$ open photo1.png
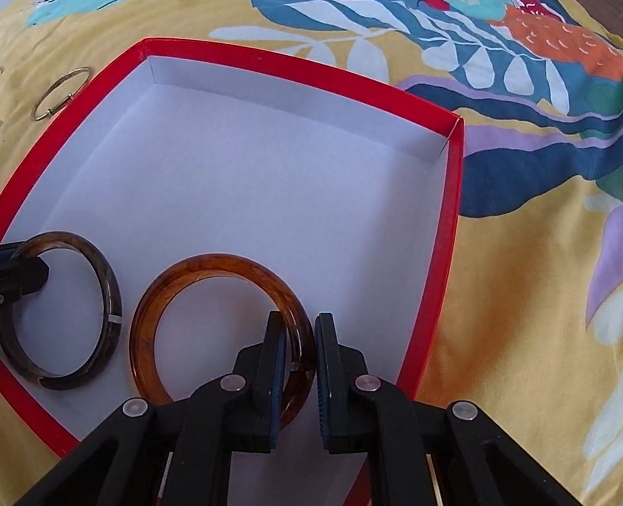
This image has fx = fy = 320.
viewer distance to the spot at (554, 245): 13.1 centimetres
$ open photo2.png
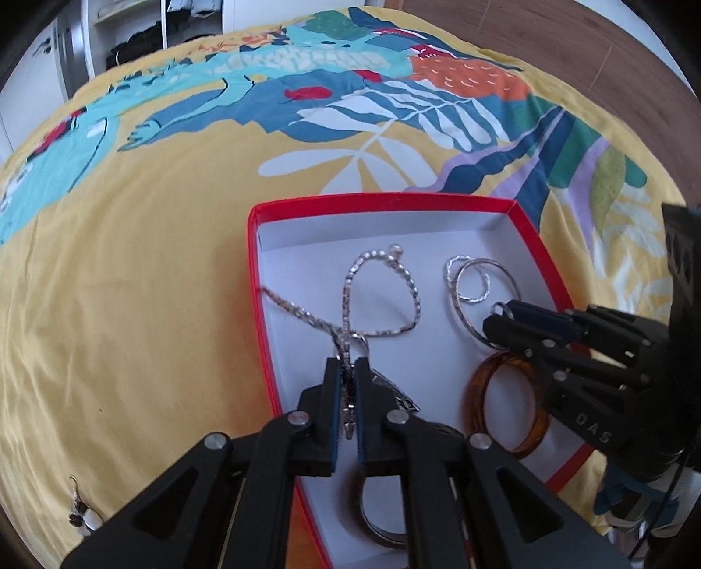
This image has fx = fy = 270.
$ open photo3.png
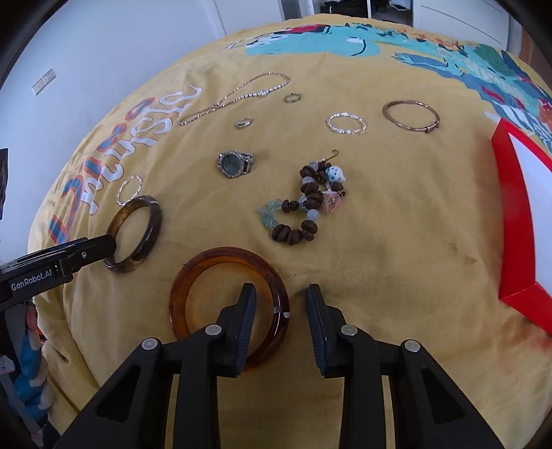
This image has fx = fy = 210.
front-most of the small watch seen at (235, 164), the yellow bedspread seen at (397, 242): the yellow bedspread
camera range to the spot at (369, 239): 12.0 centimetres
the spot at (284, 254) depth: 12.5 centimetres
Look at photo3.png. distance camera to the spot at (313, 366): 9.5 centimetres
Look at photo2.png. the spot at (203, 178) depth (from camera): 18.1 centimetres
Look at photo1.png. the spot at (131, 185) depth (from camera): 14.8 centimetres
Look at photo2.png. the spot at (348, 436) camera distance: 12.1 centimetres
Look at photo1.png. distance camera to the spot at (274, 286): 12.2 centimetres
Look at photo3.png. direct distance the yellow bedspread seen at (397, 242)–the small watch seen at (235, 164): 13.8 centimetres
